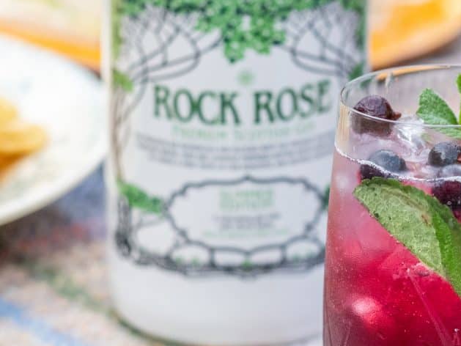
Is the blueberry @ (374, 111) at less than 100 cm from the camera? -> Yes
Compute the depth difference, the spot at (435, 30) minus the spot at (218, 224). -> 22.5 cm
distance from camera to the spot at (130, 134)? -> 68.8 cm
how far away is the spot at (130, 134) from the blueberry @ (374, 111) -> 15.0 cm
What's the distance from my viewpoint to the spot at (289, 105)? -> 67.7 cm
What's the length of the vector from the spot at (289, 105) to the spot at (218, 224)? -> 5.2 cm
